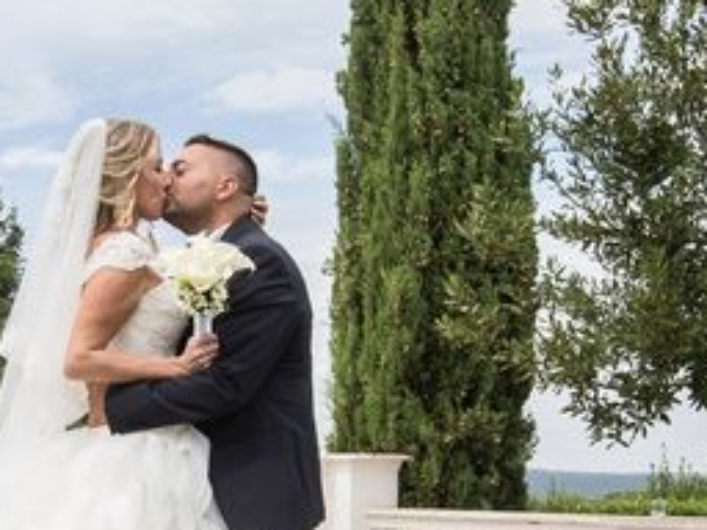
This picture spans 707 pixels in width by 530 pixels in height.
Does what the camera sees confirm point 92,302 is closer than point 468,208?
Yes

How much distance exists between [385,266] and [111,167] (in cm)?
592

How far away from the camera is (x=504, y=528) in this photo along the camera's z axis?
26.4ft

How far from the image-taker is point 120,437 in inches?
146

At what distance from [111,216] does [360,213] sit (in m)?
6.32

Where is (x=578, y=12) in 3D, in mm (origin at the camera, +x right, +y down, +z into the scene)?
(1201, -1363, 7942)

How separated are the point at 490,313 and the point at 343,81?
2.78 meters

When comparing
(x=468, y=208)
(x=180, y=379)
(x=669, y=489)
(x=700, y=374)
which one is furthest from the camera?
(x=669, y=489)

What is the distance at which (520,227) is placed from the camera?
8.55m

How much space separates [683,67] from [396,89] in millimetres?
2656

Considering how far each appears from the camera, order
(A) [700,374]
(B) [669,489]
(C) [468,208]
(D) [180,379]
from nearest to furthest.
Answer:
(D) [180,379]
(A) [700,374]
(C) [468,208]
(B) [669,489]

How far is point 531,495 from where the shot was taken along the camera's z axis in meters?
11.1

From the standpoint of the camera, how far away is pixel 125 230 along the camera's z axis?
3.85 m

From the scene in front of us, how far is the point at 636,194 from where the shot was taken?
794cm

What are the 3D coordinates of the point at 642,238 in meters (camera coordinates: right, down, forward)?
(1.54, -0.13, 7.78)

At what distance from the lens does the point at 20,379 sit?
12.7ft

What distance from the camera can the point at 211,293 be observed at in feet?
11.6

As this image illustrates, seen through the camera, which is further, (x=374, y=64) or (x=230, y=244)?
(x=374, y=64)

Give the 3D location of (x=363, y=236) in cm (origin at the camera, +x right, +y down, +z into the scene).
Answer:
(6, -20, 999)

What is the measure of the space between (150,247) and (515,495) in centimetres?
646

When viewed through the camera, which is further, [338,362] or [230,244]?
[338,362]

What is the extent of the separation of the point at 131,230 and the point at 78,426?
0.60 metres

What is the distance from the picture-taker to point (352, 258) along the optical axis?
10172 mm
